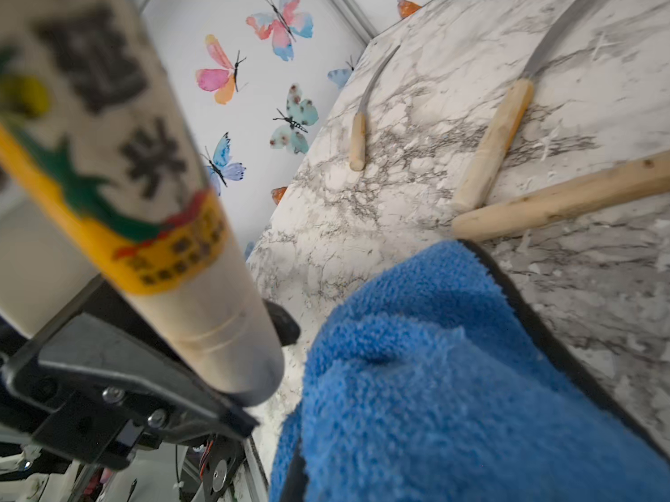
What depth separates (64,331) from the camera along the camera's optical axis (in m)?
0.100

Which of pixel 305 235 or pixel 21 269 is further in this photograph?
pixel 305 235

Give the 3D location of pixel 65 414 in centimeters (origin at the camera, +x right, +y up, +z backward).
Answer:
(-8.8, -5.0, -9.5)

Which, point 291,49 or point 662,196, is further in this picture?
point 291,49

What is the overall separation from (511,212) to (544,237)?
0.091 feet

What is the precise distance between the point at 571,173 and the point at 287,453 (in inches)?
10.14

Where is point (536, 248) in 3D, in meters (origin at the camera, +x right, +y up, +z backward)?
(0.143, 0.001, -0.217)

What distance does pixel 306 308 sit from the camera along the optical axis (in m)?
0.396

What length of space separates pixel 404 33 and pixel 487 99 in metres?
0.337

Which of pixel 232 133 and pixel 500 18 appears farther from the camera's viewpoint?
pixel 232 133

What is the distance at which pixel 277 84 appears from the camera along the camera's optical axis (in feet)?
2.209

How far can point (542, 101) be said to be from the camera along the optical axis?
0.272 metres

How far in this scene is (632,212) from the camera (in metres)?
0.186

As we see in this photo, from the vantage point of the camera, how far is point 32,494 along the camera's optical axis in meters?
0.896

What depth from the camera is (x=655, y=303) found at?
16.0cm

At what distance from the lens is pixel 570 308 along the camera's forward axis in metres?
0.186

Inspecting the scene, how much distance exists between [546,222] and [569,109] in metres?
0.106
